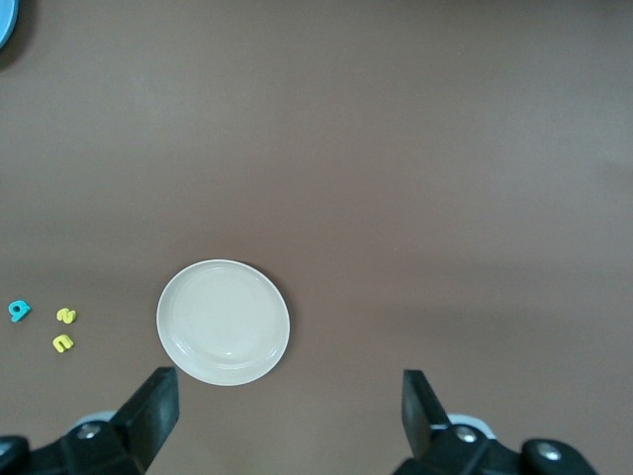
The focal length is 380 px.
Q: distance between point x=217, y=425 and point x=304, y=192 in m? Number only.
0.407
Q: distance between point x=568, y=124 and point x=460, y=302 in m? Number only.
0.290
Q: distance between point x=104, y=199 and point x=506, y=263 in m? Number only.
0.600
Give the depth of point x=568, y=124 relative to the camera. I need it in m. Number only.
0.522
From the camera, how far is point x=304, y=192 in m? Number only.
0.550
